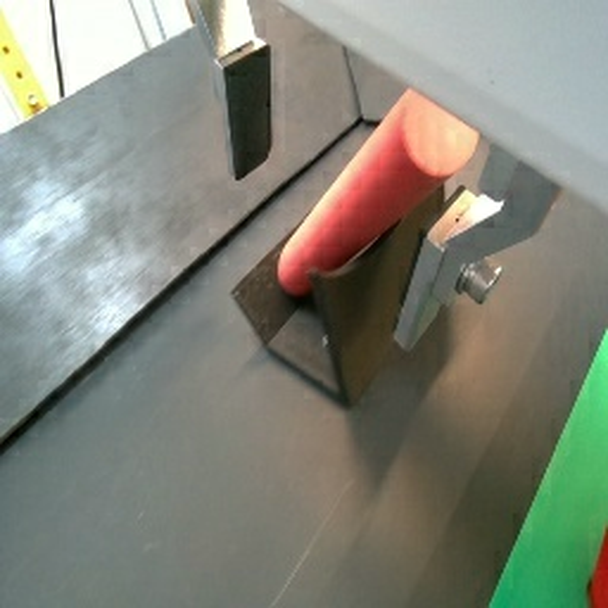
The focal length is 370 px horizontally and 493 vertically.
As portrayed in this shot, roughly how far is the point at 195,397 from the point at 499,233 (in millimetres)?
225

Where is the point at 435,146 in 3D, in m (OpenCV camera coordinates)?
(0.058, -0.051, 0.156)

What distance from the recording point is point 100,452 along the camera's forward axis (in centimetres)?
26.7

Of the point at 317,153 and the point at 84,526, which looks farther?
the point at 317,153

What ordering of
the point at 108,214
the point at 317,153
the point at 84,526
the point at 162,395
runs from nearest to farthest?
the point at 84,526, the point at 162,395, the point at 108,214, the point at 317,153

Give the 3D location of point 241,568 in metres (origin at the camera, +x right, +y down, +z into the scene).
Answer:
(-0.028, 0.098, 0.183)

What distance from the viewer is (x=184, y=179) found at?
40.6 cm

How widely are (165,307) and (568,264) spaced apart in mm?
332

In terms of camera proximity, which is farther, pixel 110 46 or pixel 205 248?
pixel 110 46

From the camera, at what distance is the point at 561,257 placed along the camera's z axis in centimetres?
24.3

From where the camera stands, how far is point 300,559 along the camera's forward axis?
177 mm

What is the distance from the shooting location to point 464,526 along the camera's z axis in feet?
0.54

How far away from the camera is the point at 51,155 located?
37.4 centimetres

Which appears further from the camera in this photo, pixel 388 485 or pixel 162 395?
pixel 162 395

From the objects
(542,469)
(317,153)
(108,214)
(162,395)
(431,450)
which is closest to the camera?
(542,469)

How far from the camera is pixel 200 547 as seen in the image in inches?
7.76

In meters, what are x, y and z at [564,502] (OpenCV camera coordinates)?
(0.081, 0.045, 0.112)

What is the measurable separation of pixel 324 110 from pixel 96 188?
0.29 m

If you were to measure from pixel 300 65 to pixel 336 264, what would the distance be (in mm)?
358

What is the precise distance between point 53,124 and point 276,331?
0.31 m

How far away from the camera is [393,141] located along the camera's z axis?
0.514ft

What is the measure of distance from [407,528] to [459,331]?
0.10 meters

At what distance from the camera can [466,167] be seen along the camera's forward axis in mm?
351
